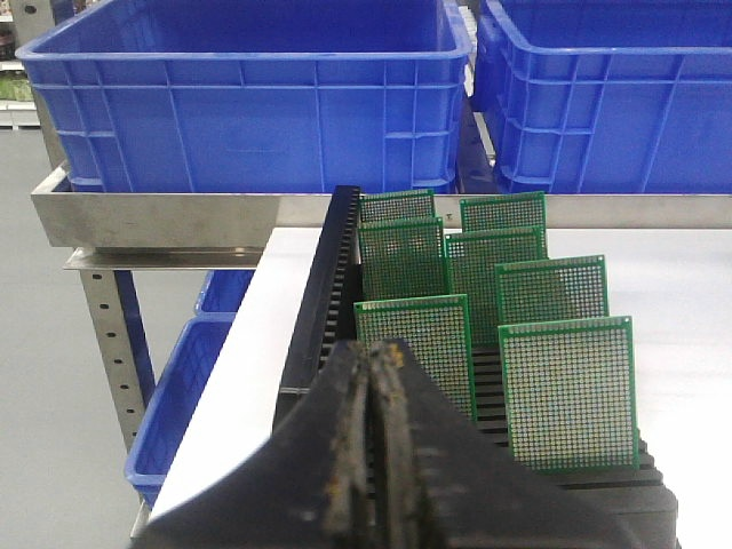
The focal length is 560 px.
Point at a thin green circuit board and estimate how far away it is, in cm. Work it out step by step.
Position in the image: (567, 368)
Endpoints: (505, 399), (634, 391)
Apparent size = sqrt((634 - 505)**2 + (399 - 391)**2) = 129 px
Physical size ~ 6.0 cm
Depth = focal length * physical size / apparent size = 560 * 6.0 / 129 = 26.0 cm
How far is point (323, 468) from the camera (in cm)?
7.1
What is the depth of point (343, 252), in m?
0.348
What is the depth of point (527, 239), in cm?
36.0
